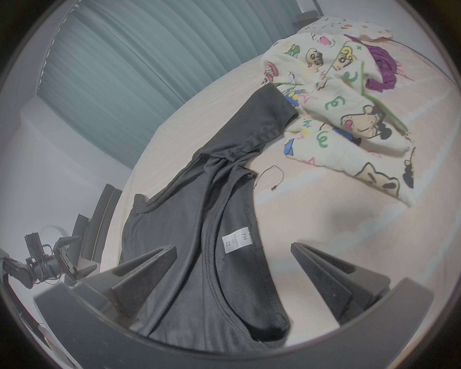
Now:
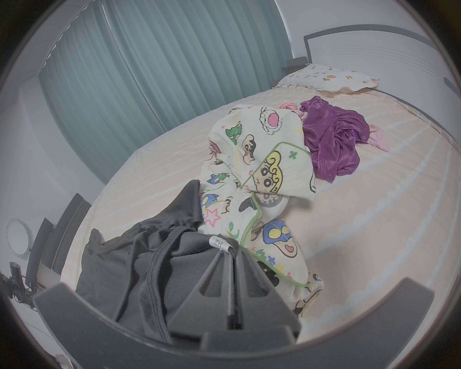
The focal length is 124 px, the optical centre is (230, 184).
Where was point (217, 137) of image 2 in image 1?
[275, 58]
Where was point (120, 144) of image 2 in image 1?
[140, 127]
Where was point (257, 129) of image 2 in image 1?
[315, 45]
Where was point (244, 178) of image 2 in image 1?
[317, 79]
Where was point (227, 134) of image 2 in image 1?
[285, 54]
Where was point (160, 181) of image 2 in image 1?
[205, 125]
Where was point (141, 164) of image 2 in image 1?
[172, 129]
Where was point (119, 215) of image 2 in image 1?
[163, 170]
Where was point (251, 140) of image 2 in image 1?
[315, 51]
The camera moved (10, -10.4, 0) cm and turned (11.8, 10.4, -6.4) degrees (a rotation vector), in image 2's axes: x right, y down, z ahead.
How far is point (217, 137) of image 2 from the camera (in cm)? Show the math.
Match in image 1: (275, 58)
Lens distortion: too large to triangulate
Depth ≈ 22.5 cm
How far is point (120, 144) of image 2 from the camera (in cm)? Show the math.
Match in image 1: (140, 127)
Lens distortion: too large to triangulate
Depth ≈ 129.4 cm
